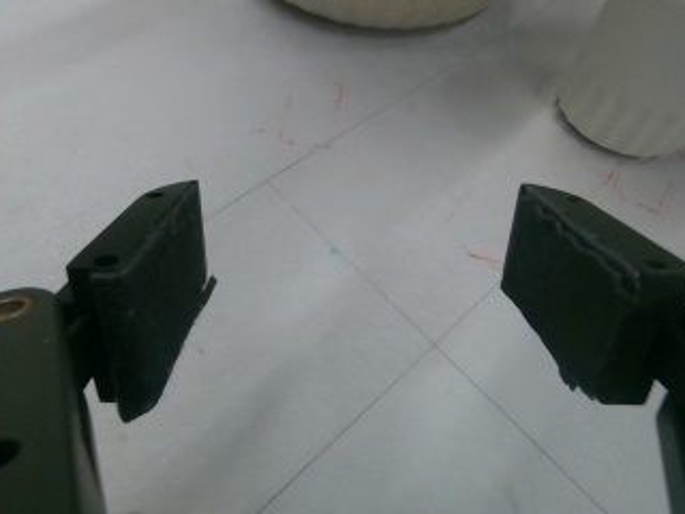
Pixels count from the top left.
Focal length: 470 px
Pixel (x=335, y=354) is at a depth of 15.5 cm.
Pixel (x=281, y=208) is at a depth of 18.4 cm.
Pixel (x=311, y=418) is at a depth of 14.4 cm.
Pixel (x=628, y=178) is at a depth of 20.8 cm.
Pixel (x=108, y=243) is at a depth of 8.0 cm.
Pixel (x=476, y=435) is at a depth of 14.6 cm.
